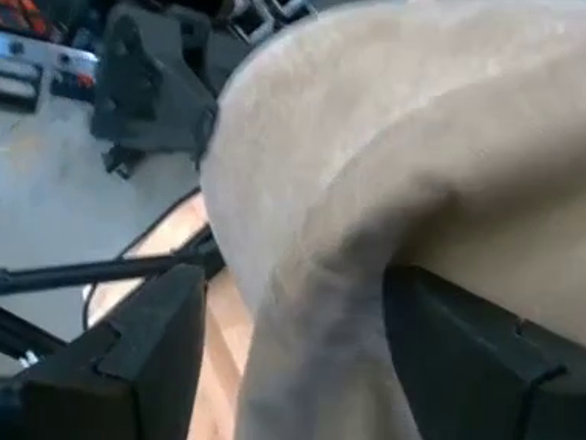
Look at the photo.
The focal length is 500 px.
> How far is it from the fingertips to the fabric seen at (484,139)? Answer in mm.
Roughly 47mm
